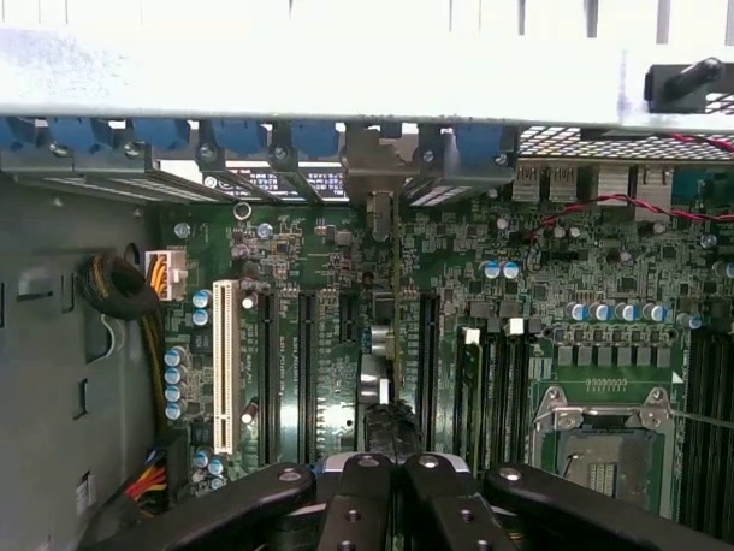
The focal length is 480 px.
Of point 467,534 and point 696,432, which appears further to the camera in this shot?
point 696,432

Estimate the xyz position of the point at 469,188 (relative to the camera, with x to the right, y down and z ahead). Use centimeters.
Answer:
(3.2, -2.7, 14.8)

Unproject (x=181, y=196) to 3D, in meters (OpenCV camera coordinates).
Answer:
(-0.081, -0.034, 0.204)

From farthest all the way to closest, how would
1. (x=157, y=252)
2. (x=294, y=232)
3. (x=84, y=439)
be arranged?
1. (x=294, y=232)
2. (x=157, y=252)
3. (x=84, y=439)

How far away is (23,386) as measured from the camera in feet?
0.499

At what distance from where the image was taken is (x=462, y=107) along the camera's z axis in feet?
0.295

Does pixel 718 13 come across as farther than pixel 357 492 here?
Yes

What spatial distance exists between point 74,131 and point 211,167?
34 mm

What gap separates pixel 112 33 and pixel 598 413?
0.255 meters

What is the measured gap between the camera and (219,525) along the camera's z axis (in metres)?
0.083

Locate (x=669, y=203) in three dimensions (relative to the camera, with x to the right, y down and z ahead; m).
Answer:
(0.137, -0.032, 0.213)

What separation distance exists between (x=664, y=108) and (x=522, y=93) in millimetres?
28

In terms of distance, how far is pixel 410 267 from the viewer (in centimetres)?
24.3

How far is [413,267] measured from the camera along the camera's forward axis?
242 mm

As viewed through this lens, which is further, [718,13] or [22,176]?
[718,13]

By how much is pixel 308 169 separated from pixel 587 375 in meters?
0.190

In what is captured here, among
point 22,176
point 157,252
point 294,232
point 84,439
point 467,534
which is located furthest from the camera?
point 294,232

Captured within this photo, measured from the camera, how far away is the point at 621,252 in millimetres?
237

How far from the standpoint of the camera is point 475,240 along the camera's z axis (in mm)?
242

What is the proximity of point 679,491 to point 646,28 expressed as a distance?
252 millimetres

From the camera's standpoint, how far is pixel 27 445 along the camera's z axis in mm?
154

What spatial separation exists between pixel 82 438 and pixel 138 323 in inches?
2.44

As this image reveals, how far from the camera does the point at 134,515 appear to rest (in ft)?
0.654
